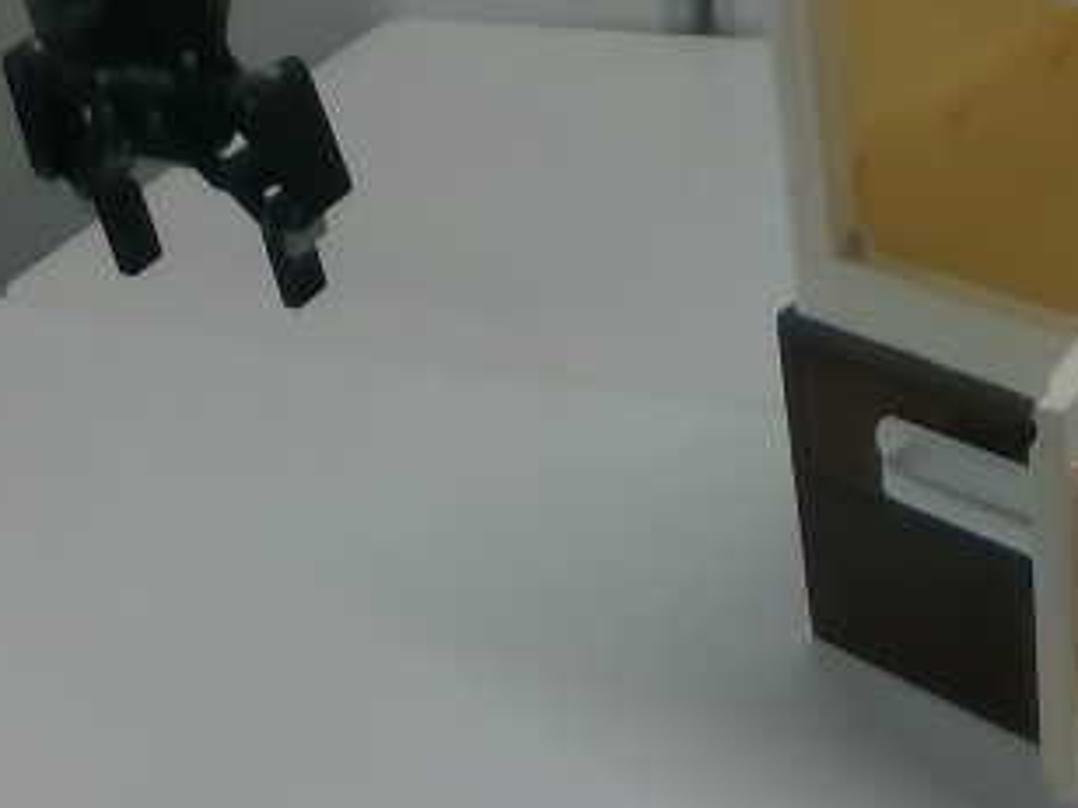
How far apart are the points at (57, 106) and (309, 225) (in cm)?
12.4
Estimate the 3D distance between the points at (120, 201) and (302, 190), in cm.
12.0
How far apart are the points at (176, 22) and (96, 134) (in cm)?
7.9
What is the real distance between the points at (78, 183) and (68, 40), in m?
0.10
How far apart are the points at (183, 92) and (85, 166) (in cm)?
8.0
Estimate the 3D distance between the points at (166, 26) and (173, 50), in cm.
1.0
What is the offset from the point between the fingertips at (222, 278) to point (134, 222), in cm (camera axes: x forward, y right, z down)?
1.1, -4.0, -2.5
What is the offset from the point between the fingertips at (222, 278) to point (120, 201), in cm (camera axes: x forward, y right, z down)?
0.2, -4.3, -3.3
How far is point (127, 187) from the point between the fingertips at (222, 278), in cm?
5.7
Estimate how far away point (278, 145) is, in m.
0.81
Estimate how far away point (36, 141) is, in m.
0.89
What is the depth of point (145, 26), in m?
0.80
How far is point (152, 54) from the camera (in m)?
0.80
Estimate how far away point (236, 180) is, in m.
0.83
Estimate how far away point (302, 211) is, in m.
0.83
